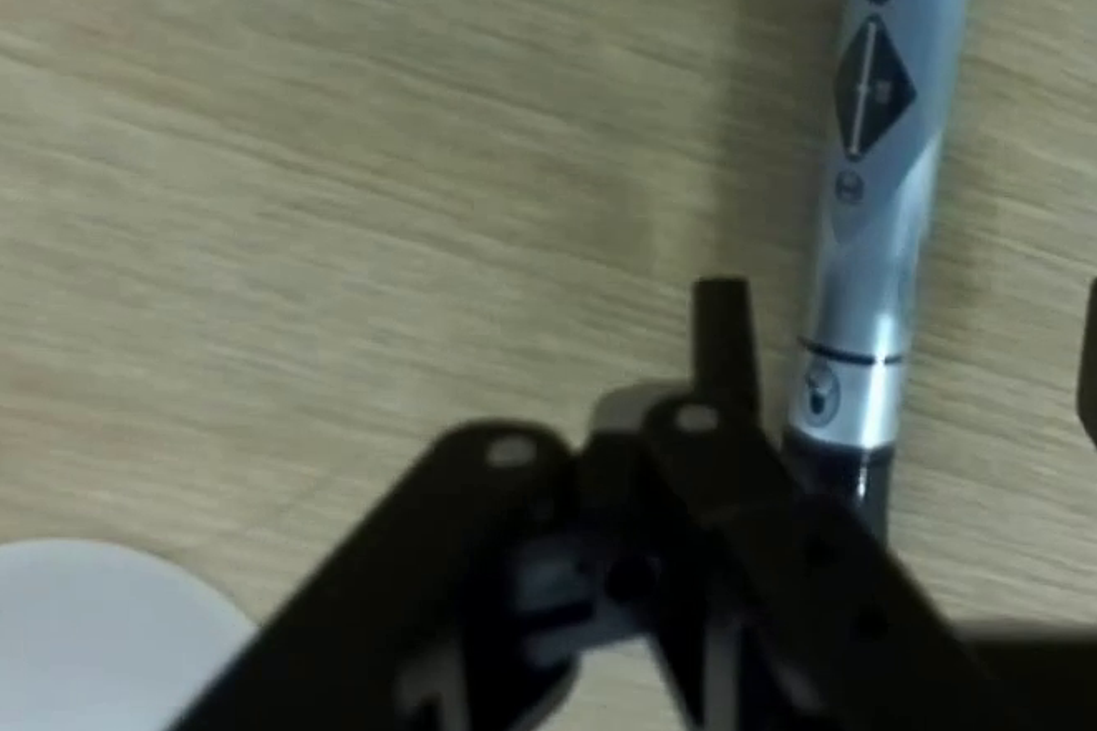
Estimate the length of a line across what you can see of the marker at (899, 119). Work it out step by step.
True size ≈ 1.5 cm
Edges: (830, 109), (945, 127)
Size in the image = sqrt((945 - 830)^2 + (127 - 109)^2) = 116 px
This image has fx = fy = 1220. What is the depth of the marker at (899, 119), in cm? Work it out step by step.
Depth = focal length * true size / size in the image = 1220 * 1.5 / 116 = 15.8 cm
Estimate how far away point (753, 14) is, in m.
0.17
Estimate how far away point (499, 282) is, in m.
0.18
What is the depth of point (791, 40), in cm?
16.9
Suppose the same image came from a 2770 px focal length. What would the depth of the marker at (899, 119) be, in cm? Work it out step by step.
Depth = focal length * true size / size in the image = 2770 * 1.5 / 116 = 35.8 cm
